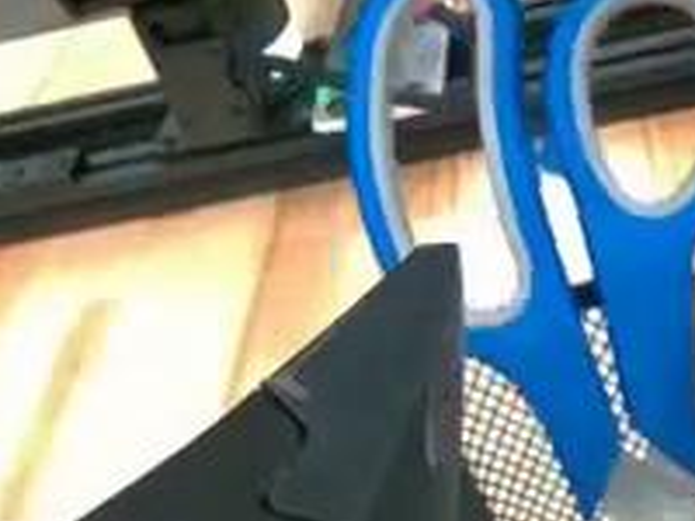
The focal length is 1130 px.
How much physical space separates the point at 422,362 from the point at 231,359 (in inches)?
11.94

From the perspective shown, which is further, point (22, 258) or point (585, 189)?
point (22, 258)

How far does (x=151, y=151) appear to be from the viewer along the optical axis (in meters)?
0.460

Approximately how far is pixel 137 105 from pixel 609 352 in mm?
331

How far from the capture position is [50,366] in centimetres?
40.9

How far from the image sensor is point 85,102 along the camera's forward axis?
1.644 ft

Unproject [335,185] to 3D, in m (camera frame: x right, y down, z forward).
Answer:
(-0.003, -0.029, 0.431)

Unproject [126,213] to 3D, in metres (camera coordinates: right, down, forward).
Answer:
(-0.085, -0.020, 0.459)

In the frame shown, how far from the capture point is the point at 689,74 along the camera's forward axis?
1.276 feet

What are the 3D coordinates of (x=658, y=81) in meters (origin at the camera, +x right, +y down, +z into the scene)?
(0.113, -0.064, 0.393)

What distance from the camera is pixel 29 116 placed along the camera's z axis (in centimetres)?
51.0

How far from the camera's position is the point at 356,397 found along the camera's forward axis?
75 millimetres

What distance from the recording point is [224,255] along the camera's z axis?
423mm

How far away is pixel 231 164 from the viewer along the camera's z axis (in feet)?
1.440

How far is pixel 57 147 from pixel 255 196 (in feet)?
0.338

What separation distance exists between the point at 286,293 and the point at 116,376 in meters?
0.062

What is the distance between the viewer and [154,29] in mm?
417

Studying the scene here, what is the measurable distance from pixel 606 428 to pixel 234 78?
267mm

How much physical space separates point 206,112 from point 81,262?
0.075 metres
